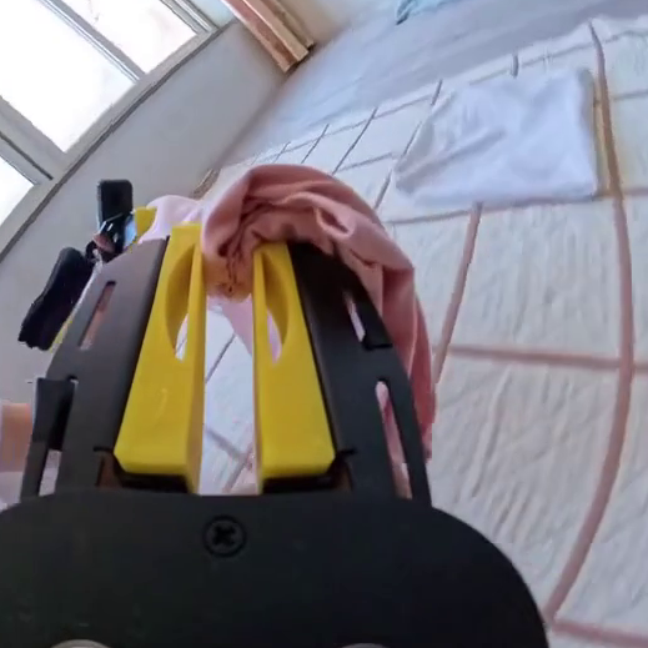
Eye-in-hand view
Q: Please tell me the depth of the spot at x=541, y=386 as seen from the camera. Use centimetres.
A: 23.8
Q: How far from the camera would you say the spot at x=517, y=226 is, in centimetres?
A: 32.0
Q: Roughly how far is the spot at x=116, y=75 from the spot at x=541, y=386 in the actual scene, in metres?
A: 1.876
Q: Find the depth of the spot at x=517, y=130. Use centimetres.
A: 35.4
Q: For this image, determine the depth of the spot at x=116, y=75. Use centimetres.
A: 116.8
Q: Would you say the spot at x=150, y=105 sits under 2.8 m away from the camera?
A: yes
